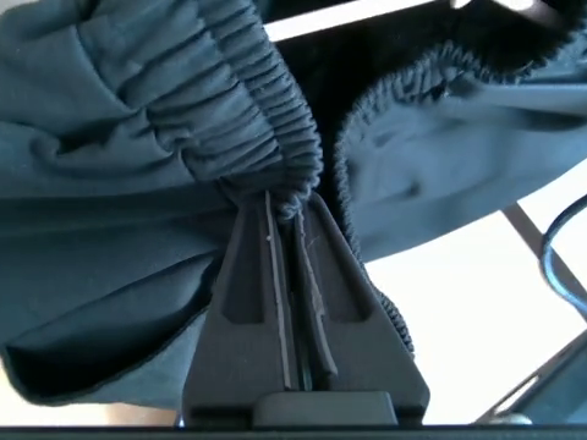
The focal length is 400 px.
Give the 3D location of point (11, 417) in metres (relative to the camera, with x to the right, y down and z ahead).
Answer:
(-0.755, 0.531, 0.981)

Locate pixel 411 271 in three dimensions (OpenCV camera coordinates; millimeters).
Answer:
(390, 176, 1387)

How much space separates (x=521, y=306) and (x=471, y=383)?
336mm

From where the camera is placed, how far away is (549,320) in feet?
4.685

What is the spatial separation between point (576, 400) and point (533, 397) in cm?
4.7

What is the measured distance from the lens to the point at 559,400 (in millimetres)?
421

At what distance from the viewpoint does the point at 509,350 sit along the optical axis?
135.9 centimetres

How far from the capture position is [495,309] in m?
1.404

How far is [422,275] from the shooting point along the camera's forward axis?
1390 mm

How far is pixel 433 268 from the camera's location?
4.625 feet

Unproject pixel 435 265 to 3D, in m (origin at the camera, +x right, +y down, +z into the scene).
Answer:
(0.479, 0.157, 1.415)

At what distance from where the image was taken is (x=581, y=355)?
17.49 inches

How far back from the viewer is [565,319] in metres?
1.439

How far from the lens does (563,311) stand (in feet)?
4.747
